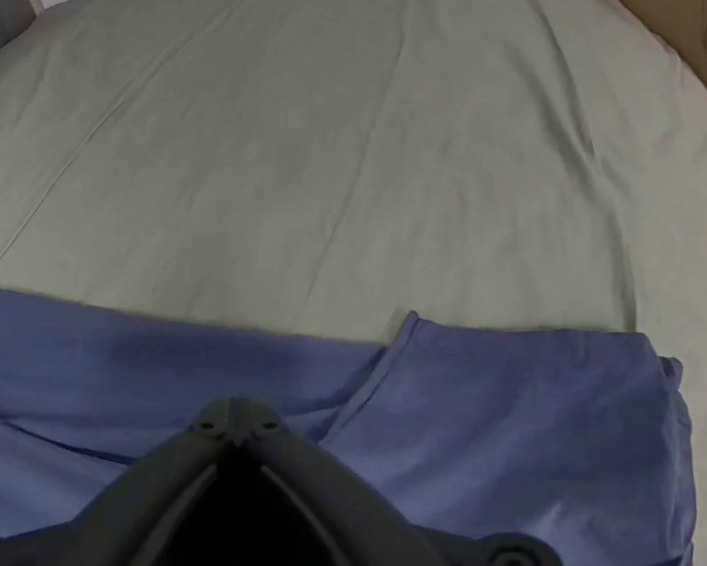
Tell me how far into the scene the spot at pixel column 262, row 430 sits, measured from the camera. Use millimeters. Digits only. 92
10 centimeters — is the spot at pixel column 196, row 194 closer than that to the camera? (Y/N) N
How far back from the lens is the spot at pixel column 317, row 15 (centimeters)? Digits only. 47.5
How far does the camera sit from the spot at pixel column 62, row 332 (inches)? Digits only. 8.5
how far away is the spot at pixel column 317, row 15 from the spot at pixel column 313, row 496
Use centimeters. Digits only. 57.5
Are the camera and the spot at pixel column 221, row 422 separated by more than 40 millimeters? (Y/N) Y
